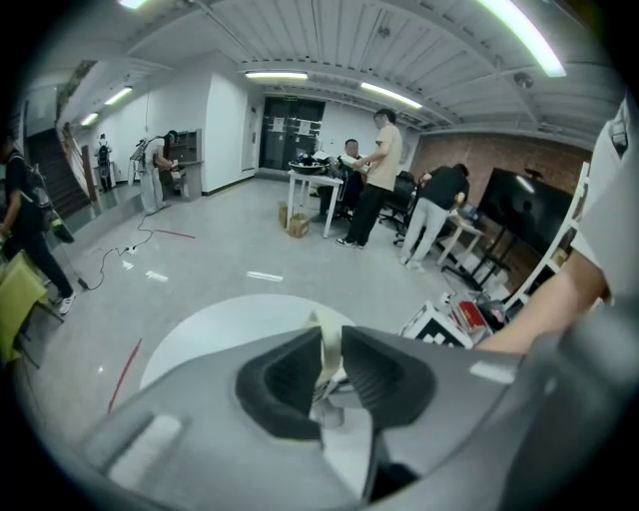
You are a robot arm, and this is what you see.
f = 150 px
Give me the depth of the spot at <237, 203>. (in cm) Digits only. 241.1
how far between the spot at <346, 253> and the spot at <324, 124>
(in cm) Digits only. 437.9
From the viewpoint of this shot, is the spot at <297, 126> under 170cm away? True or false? False
